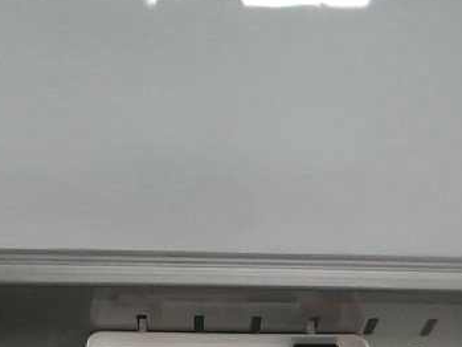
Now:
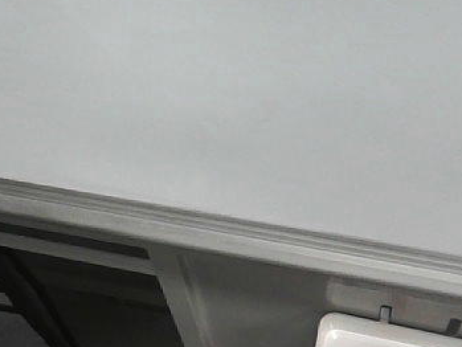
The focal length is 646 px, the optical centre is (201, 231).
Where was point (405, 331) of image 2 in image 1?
[161, 336]
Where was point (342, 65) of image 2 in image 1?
[40, 103]
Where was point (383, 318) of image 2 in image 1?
[141, 328]
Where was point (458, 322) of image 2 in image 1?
[202, 318]
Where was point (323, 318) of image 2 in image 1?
[89, 338]
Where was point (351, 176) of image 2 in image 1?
[68, 197]
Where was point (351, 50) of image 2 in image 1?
[45, 90]
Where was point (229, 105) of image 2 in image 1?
out of view
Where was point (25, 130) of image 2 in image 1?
out of view
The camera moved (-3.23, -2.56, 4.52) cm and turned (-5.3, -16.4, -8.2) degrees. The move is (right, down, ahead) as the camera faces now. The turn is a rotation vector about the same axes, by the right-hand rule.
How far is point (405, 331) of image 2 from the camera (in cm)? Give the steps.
Same point in image 1: (161, 336)
Lens distortion: small
With the camera's turn undone = (161, 336) rotated by (5.3, 16.4, 8.2) degrees = (337, 283)
Shift in x = 337 − 405 = -68 px
Pixels from centre = 337 − 201 = 136 px
Depth = (focal length × move right − pixels from centre × move ahead) / shift = (646 × (-3.23) − 136 × 4.52) / (-68) = (-2086.58 − 614.72) / (-68) = -2701.3 / (-68) = 39.7 cm
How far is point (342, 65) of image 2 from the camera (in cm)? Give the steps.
Same point in image 1: (40, 103)
Lens distortion: small
With the camera's turn undone = (40, 103) rotated by (5.3, 16.4, 8.2) degrees = (250, 35)
Shift in x = 250 − 342 = -92 px
Pixels from centre = 250 − 201 = 49 px
Depth = (focal length × move right − pixels from centre × move ahead) / shift = (646 × (-3.23) − 49 × 4.52) / (-92) = (-2086.58 − 221.48) / (-92) = -2308.06 / (-92) = 25.1 cm
